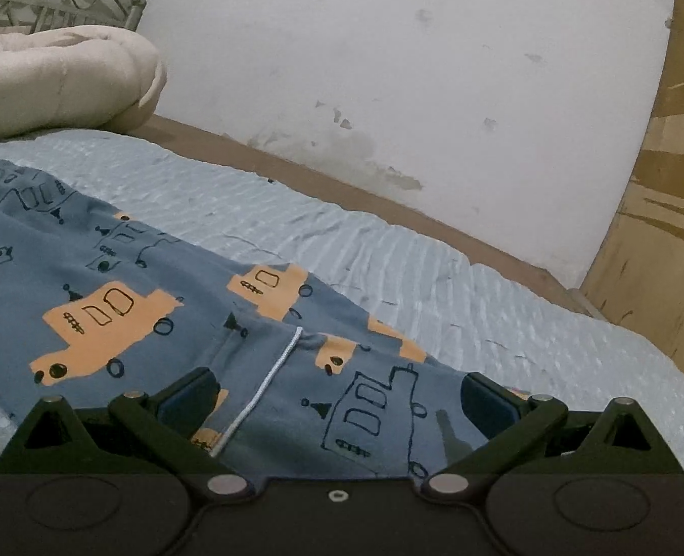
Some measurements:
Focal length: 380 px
- point-to-point distance the point at <475, 24>–the point at <397, 415> (inches): 58
- point-to-point distance the point at <197, 52>–the point at <511, 269> (inches): 61
- point-to-point distance the point at <450, 37>–the point at <184, 150> (inches): 40
- depth diff the point at <450, 37> - the point at <638, 327> (inches): 14
- the point at <197, 52> camera distance (inches): 54
